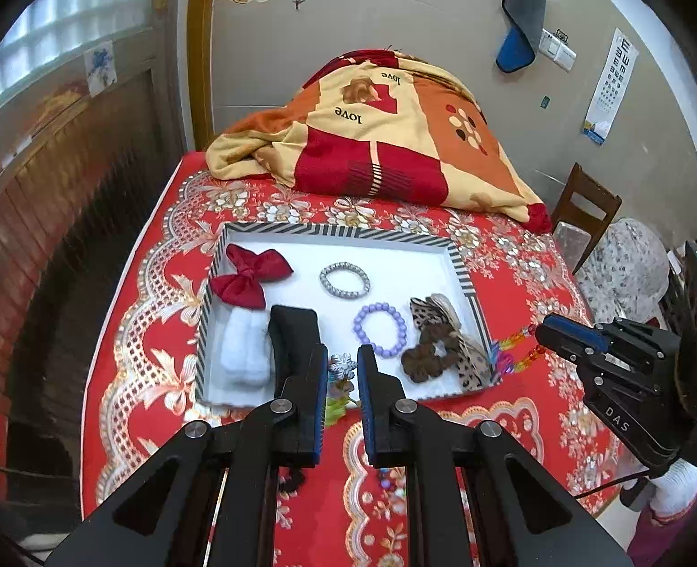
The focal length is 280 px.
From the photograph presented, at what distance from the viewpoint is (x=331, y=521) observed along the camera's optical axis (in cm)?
19.4

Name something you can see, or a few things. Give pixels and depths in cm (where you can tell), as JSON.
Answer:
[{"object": "silver bracelet", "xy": [344, 281]}, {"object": "red bow", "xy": [249, 277], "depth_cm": 29.4}, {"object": "tray", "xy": [344, 232], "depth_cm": 37.0}, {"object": "purple bracelet", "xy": [380, 329]}, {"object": "scrunchies", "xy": [428, 354], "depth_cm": 29.5}]

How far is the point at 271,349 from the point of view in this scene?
0.849 feet

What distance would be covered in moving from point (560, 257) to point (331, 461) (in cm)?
65.6

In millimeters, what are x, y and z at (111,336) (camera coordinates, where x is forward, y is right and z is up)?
(241, -286, -63)

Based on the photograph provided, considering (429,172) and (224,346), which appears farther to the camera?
(429,172)

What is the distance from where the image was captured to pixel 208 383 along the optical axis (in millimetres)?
243

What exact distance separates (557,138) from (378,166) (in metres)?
0.860

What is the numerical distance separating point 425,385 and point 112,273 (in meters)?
0.549

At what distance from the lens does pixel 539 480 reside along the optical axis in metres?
0.042

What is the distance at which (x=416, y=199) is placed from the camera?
1.553 feet

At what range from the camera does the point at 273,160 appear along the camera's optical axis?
423 mm

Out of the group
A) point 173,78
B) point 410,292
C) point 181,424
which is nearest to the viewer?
point 181,424

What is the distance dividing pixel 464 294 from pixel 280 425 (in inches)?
13.64

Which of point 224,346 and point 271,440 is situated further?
point 224,346

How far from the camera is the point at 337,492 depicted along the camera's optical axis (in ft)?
0.700

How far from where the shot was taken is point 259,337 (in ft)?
0.844

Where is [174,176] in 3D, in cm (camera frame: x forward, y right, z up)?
(42.0, -32.5, 20.3)
